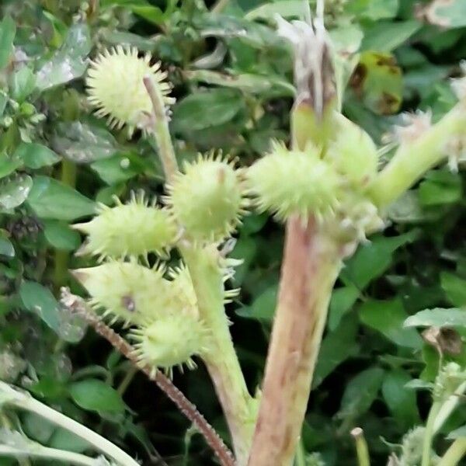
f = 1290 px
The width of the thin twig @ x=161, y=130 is 0.3 centimeters.
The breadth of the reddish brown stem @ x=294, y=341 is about 0.9 centimeters.
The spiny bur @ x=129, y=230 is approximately 1.3 centimeters in width.
